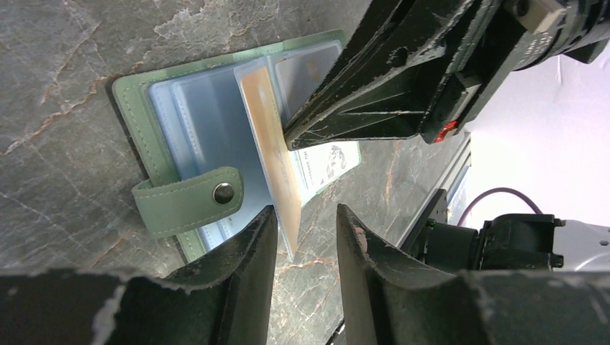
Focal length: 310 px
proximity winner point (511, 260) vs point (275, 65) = Point (275, 65).
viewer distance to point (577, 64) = 473 mm.
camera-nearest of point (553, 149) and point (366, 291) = Point (366, 291).
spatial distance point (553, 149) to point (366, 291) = 638 mm.
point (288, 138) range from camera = 181 mm.
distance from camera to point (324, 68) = 205 mm.
